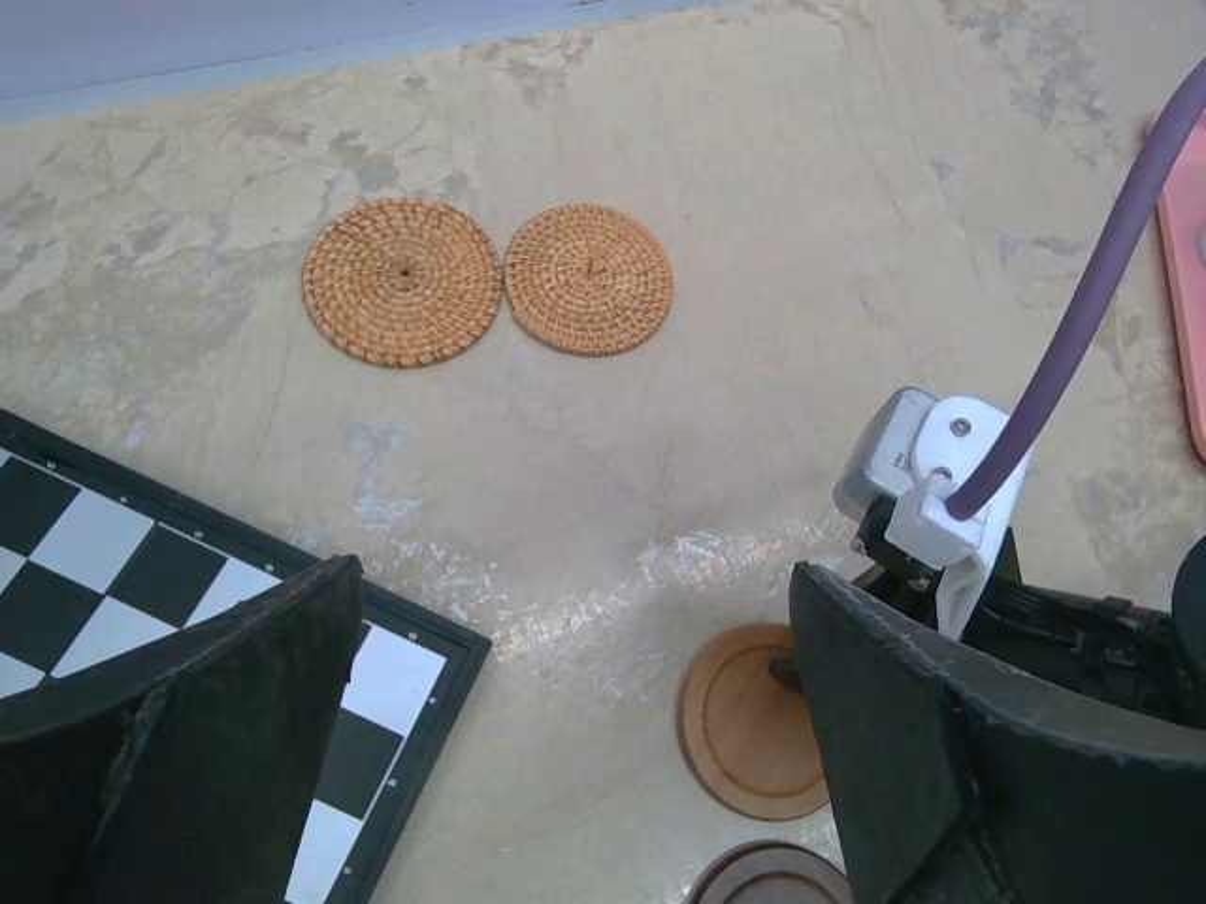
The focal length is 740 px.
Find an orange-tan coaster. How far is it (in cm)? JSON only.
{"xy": [747, 735], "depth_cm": 34.7}
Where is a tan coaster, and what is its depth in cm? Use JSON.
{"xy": [404, 274], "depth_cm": 40.3}
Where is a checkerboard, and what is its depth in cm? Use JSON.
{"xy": [115, 564], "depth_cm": 31.4}
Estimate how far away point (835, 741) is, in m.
0.120
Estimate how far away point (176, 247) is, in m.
0.392
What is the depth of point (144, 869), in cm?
7.8
